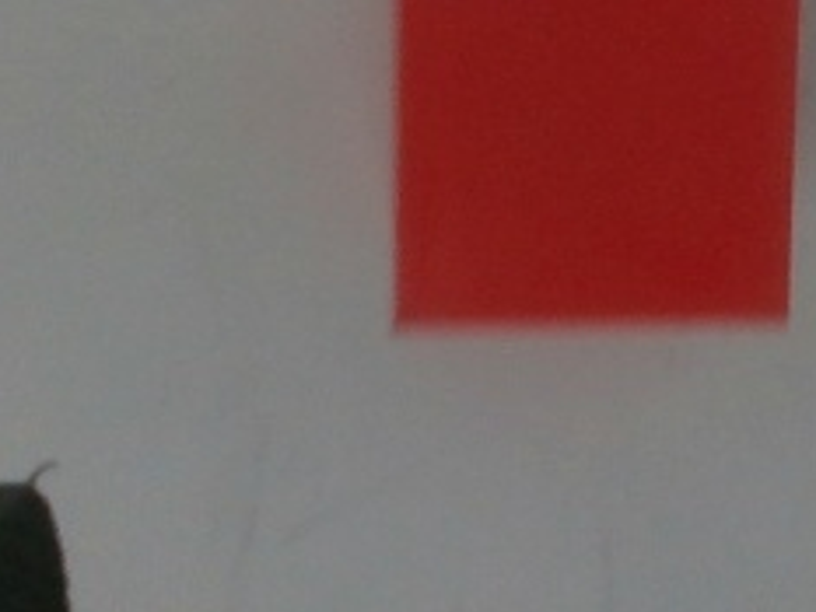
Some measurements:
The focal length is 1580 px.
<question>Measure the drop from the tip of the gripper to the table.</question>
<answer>122 mm</answer>
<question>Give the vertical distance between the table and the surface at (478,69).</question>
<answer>44 mm</answer>
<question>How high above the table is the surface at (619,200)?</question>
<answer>45 mm</answer>
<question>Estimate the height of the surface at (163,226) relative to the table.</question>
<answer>0 mm</answer>
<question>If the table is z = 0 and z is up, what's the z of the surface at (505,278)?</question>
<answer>44 mm</answer>
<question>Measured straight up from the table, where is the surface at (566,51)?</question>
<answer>45 mm</answer>
